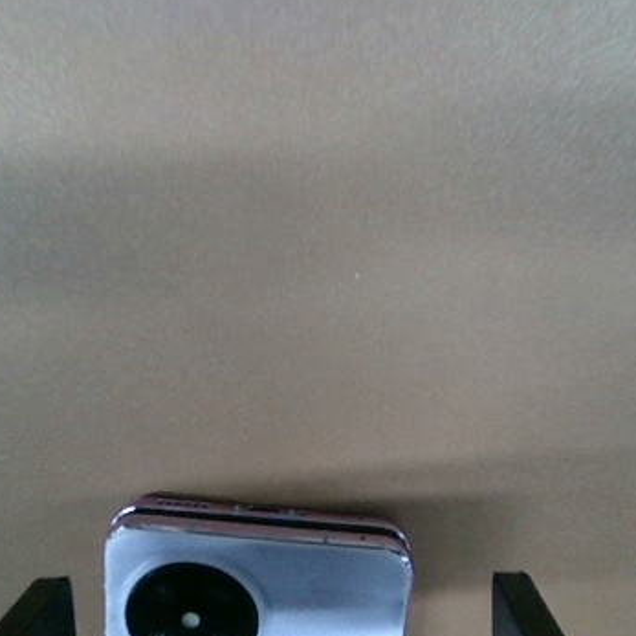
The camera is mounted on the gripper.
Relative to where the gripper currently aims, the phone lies 0.006 m to the left and 0.008 m down.
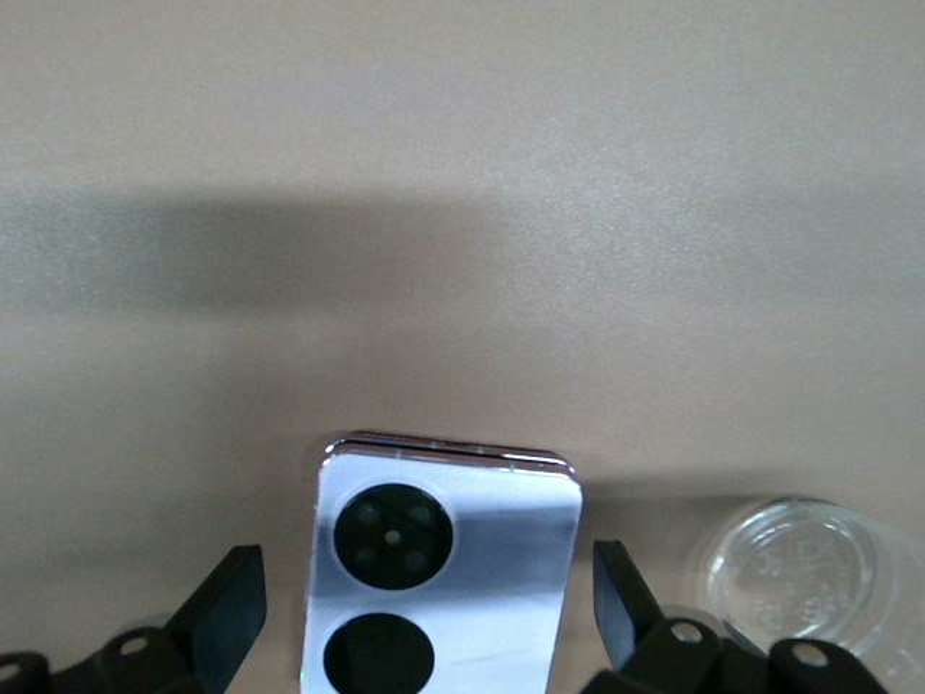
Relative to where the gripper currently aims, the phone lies 0.005 m to the right and 0.005 m up.
